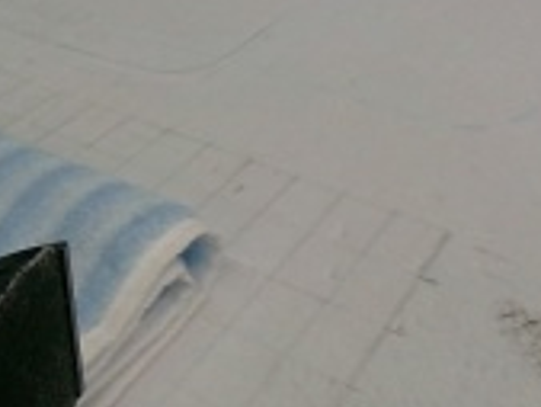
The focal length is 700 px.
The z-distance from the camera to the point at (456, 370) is 18.5 centimeters.
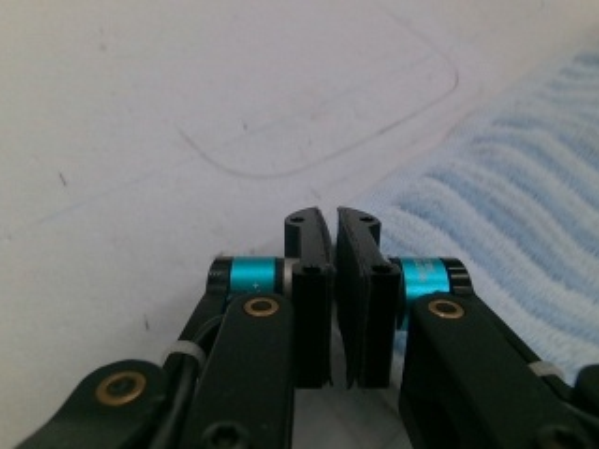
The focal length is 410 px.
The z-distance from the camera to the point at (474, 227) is 14.9 centimeters.
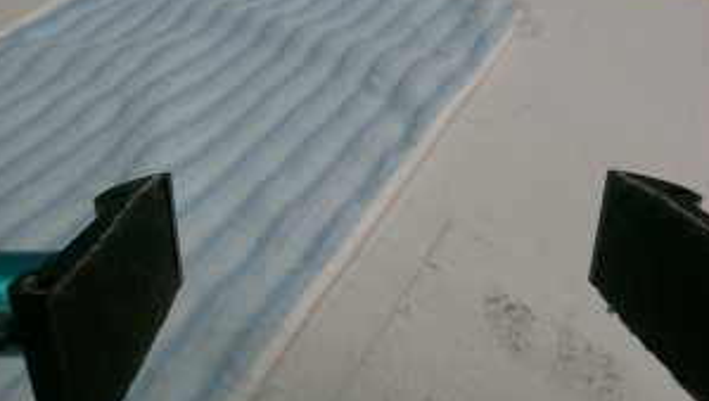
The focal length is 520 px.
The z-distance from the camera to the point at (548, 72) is 28.4 centimeters.
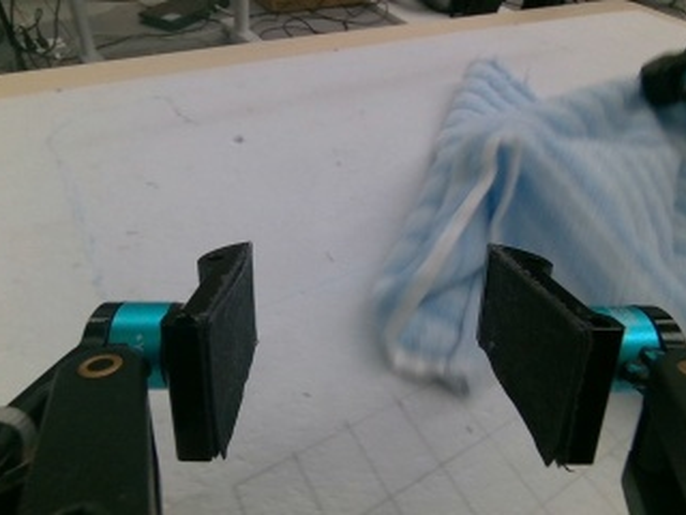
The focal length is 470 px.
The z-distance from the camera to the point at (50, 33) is 171.5 centimeters.
